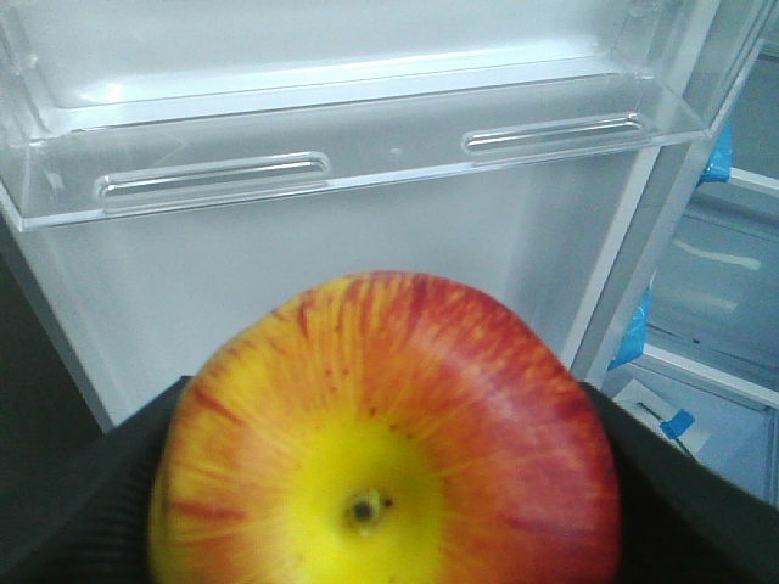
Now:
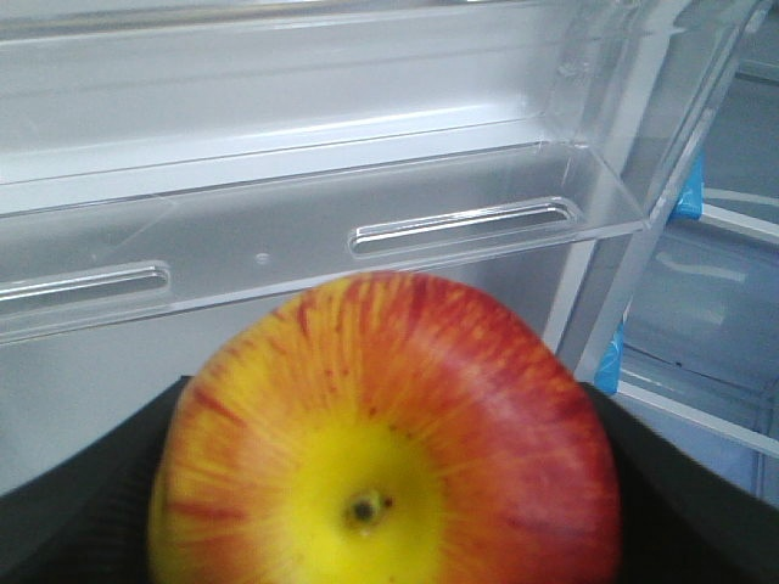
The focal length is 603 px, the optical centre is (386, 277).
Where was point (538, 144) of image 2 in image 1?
[607, 74]
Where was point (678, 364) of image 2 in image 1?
[696, 341]
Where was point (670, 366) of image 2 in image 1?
[688, 343]
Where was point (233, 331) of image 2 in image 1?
[321, 256]
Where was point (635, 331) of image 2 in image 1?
[655, 310]
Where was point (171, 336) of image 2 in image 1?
[269, 257]
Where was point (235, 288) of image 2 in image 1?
[373, 173]
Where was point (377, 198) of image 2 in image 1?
[478, 112]
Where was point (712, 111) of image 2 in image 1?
[759, 42]
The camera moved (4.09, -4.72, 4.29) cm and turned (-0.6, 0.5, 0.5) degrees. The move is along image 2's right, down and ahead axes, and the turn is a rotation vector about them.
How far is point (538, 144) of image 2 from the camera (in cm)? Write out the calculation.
Match in image 1: (607, 74)
Lens distortion: small
Corrected for the turn = (607, 74) rotated by (0.6, -0.5, -0.5) degrees = (600, 66)
Parallax in y = 66 − 144 = -78 px
Pixels from centre = 66 − 277 = -211 px
Depth = (focal length × move down − pixels from centre × move ahead) ÷ parallax = (603 × (-4.72) − (-211) × 4.29) ÷ (-78) = (-2846.16 − (-905.19)) ÷ (-78) = -1940.97 ÷ (-78) = 24.9 cm
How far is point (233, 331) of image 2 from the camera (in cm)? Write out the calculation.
Match in image 1: (321, 256)
Lens distortion: small
Corrected for the turn = (321, 256) rotated by (0.6, -0.5, -0.5) degrees = (315, 250)
Parallax in x = 315 − 233 = 82 px
Pixels from centre = 315 − 386 = -71 px
Depth = (focal length × move right − pixels from centre × move ahead) ÷ parallax = (603 × 4.09 − (-71) × 4.29) ÷ 82 = (2466.27 − (-304.59)) ÷ 82 = 2770.86 ÷ 82 = 33.8 cm
